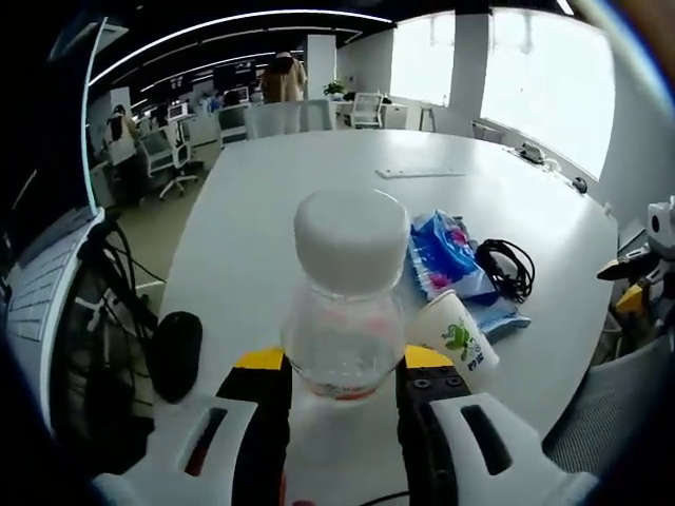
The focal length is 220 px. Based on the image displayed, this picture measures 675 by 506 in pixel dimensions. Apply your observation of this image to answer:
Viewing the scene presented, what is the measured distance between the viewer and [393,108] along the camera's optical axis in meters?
2.901

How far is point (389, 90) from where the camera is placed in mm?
3678

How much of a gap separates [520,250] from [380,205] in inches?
13.91

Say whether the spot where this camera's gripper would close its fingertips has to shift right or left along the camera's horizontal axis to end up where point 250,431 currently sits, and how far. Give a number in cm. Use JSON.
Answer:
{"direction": "left", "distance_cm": 2.6}

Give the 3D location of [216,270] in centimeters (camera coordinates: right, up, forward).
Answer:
(-17.6, -2.6, 27.2)

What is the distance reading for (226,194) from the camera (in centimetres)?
44.0

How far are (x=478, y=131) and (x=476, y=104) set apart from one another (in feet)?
2.154

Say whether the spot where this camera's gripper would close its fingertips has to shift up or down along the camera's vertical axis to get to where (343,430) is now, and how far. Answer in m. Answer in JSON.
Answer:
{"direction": "down", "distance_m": 0.098}

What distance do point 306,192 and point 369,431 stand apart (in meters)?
0.416

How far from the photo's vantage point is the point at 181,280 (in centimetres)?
25.2

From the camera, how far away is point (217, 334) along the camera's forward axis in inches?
7.91

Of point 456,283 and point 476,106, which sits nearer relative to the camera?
point 456,283

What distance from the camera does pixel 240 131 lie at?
211.6cm

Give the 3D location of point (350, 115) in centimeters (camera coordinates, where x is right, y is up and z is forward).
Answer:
(9.9, 203.8, 290.3)

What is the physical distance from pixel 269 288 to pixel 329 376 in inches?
7.61

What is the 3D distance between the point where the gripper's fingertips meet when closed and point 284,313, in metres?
0.124

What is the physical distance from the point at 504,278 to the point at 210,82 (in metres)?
3.687

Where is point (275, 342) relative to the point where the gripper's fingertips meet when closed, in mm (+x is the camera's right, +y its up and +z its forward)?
(-66, -41, 79)

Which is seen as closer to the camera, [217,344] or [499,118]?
[217,344]

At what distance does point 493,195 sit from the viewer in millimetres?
496

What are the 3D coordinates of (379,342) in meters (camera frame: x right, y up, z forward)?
(0.013, -0.034, 0.078)

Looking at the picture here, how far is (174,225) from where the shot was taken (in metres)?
1.658

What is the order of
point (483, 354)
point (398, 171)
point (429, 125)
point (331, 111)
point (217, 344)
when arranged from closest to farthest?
point (483, 354) < point (217, 344) < point (398, 171) < point (331, 111) < point (429, 125)

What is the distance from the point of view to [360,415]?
15.2 centimetres

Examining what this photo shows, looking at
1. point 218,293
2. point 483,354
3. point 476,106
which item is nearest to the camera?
point 483,354

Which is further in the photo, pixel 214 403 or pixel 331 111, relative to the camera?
pixel 331 111

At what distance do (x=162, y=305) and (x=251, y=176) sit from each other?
1.291ft
